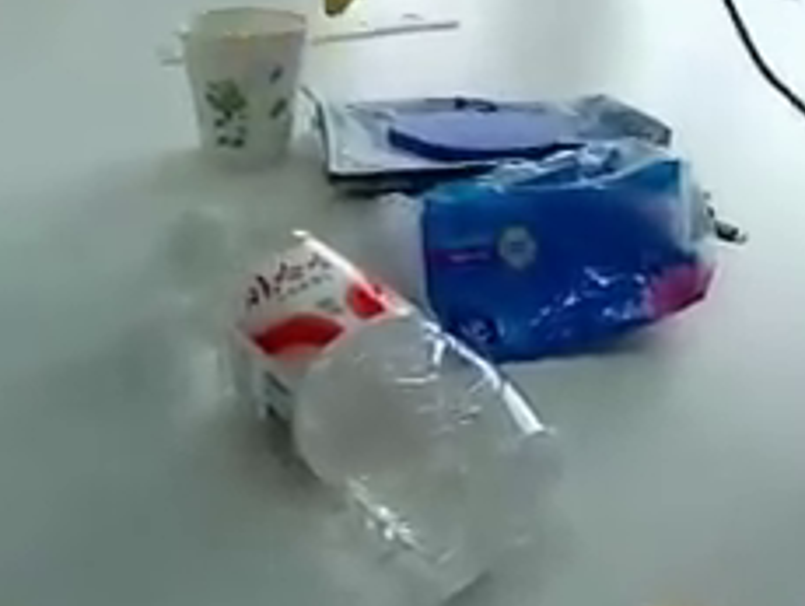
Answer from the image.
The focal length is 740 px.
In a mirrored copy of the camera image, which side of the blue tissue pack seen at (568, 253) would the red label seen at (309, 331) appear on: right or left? Right
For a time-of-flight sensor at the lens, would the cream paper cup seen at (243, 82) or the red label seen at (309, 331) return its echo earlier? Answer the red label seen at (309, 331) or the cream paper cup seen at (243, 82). The red label
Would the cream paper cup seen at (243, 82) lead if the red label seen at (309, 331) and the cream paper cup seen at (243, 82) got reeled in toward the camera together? No
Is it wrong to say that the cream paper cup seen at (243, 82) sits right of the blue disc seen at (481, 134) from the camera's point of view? Yes
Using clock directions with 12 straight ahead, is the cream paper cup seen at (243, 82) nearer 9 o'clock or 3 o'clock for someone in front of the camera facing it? 3 o'clock
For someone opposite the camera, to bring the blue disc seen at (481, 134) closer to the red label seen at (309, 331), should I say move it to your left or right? Right
